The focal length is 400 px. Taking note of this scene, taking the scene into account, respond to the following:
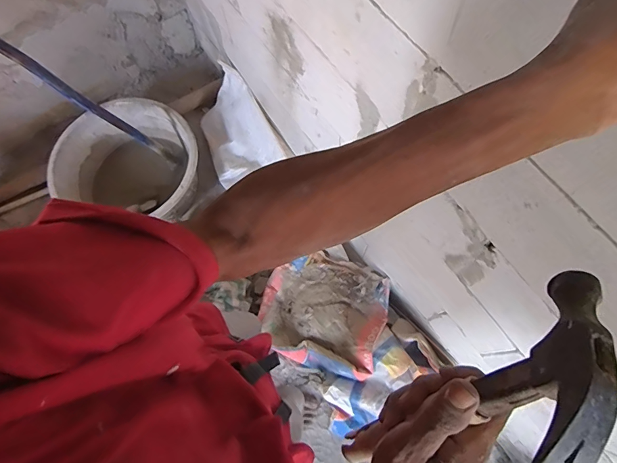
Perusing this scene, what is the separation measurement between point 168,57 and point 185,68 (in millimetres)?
97

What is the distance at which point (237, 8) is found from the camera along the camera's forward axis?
1.096 m

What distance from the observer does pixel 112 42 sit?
162.5cm

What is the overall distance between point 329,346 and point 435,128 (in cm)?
114.1

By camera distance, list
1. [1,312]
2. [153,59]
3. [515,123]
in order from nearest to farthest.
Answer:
[1,312], [515,123], [153,59]

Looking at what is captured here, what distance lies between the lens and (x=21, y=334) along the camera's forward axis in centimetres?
17.7

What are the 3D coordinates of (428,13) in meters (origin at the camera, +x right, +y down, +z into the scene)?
(0.146, -0.265, 0.481)

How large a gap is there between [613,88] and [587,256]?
1.113ft

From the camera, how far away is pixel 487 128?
23.0 cm

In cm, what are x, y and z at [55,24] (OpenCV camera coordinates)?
(-92.9, -76.0, 145.0)

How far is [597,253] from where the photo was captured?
46.2 cm

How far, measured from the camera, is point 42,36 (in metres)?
1.465

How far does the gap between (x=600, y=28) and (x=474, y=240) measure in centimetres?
52.4

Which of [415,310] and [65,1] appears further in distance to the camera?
[65,1]

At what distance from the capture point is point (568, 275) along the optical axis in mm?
232

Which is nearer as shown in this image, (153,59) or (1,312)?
(1,312)

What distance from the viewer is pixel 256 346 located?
653 mm

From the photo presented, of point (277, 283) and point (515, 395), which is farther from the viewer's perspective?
point (277, 283)

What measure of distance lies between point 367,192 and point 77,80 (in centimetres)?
184.9

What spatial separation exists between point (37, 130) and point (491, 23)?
6.382 feet

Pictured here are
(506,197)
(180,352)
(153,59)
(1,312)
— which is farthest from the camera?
(153,59)

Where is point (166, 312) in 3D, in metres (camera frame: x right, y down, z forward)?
(-0.095, 0.054, 0.265)

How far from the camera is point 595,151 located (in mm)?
387
